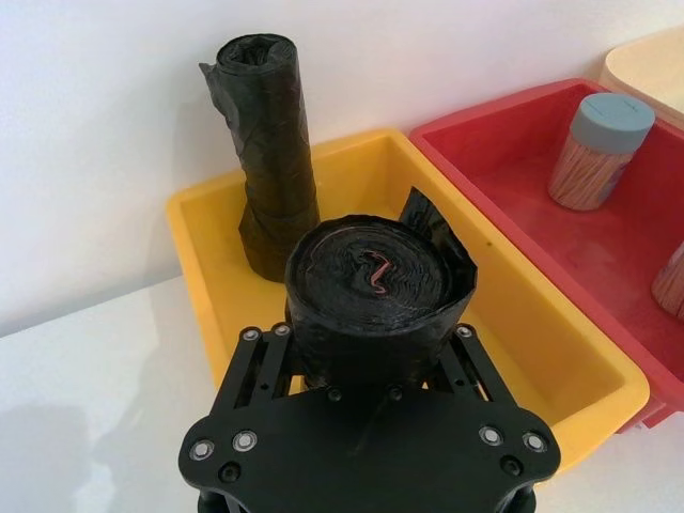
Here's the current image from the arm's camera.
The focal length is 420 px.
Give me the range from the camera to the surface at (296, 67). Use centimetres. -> 21.7 cm
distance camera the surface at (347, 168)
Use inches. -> 12.8 in
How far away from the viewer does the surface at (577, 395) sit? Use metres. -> 0.210 m
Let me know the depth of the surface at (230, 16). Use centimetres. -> 23.2 cm
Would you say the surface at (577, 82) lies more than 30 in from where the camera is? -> no
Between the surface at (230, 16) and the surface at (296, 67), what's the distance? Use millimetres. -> 54 mm
